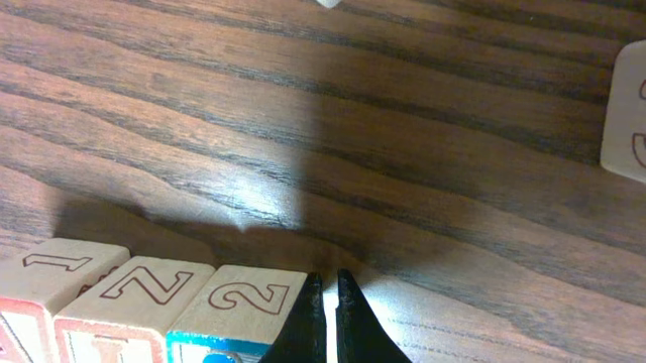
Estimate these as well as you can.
### Left or right: where is the block at (57,270) relative to the jaws?
Left

### In the camera's picture, would you move the gripper up or down to point at the block at (57,270)?
Up

